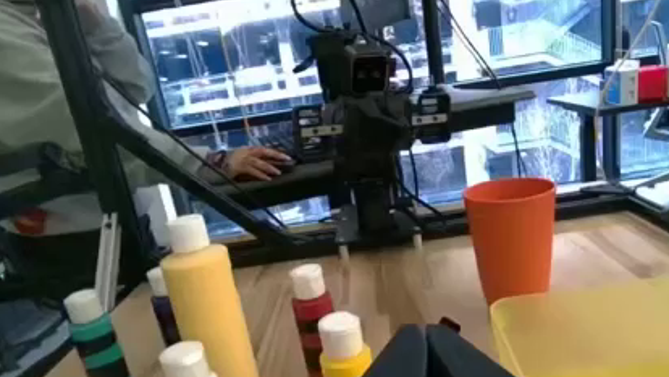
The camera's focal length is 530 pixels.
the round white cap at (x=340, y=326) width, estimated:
1.0 inches.
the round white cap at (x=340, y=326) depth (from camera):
12.9 inches.
